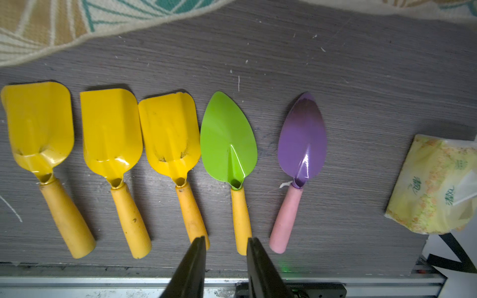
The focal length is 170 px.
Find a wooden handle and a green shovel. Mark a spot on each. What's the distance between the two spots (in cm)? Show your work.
Wooden handle: pixel (80, 241), depth: about 20.6 cm
Green shovel: pixel (227, 139), depth: about 19.7 cm
Difference in the image plane: about 21.6 cm
Depth difference = 20.6 - 19.7 = 0.9 cm
Total distance = sqrt(difference in the image plane^2 + depth difference^2) = sqrt(21.6^2 + 0.9^2) = 21.6 cm
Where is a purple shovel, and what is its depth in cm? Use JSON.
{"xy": [302, 143], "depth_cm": 18.9}
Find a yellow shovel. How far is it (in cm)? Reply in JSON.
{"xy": [111, 126], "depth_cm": 18.0}
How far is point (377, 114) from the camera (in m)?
0.227
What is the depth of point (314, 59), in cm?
20.3
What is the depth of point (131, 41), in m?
0.182
